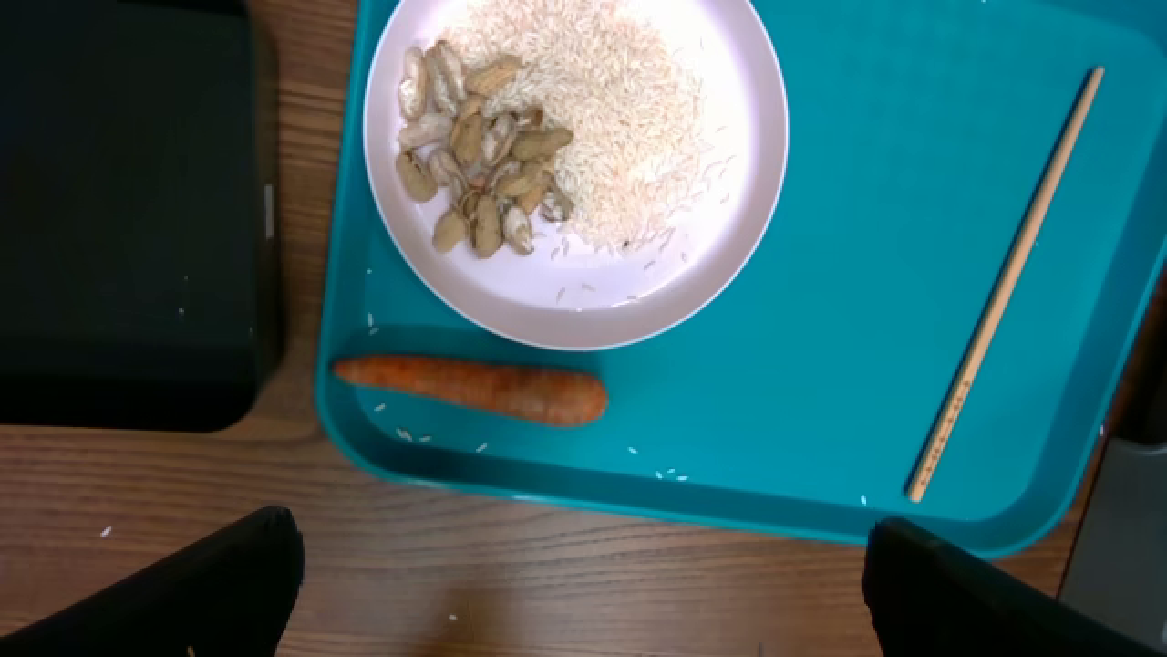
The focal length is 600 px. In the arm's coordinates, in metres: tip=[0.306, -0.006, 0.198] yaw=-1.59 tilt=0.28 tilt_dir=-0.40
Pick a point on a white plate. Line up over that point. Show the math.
White plate: at (580, 302)
Where the gripper would land: (541, 324)
Gap right in the image ≈ 0.019 m
Gap up in the image ≈ 0.009 m
Image right, in the arm's axes = (cos(yaw), sin(yaw)) = (cos(-1.59), sin(-1.59)) = (-0.019, -1.000)
Image up, in the arm's axes = (-sin(yaw), cos(yaw)) = (1.000, -0.019)
Move = gap right × image right + gap up × image up = 0.019 × (-0.019, -1.000) + 0.009 × (1.000, -0.019) = (0.009, -0.019) m
Target = tip + move = (0.306, -0.006) + (0.009, -0.019) = (0.315, -0.025) m
Distance to move = √(0.009² + (-0.019)²) = 0.021 m
Lined up before moving (within 0.02 m)? 0.021 ≥ 0.02, so no
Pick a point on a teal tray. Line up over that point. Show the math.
Teal tray: at (775, 400)
Where the gripper would land: (541, 324)
Gap right in the image ≈ 0.124 m
Gap up in the image ≈ -0.046 m
Image right, in the arm's axes = (cos(yaw), sin(yaw)) = (cos(-1.59), sin(-1.59)) = (-0.019, -1.000)
Image up, in the arm's axes = (-sin(yaw), cos(yaw)) = (1.000, -0.019)
Move = gap right × image right + gap up × image up = 0.124 × (-0.019, -1.000) + (-0.046) × (1.000, -0.019) = (-0.048, -0.123) m
Target = tip + move = (0.306, -0.006) + (-0.048, -0.123) = (0.258, -0.129) m
Distance to move = √((-0.048)² + (-0.123)²) = 0.132 m
Lined up before moving (within 0.02 m)? 0.132 ≥ 0.02, so no
